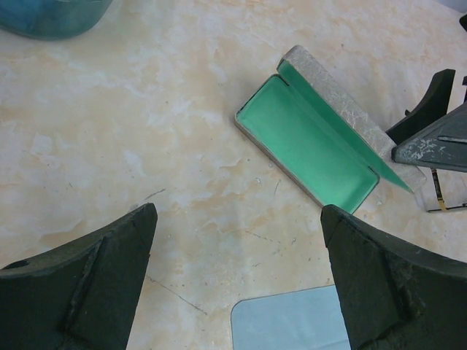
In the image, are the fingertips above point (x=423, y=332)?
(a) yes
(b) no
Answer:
a
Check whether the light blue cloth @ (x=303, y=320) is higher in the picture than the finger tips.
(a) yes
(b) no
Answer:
b
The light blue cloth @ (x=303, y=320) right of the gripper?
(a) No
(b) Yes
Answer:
b
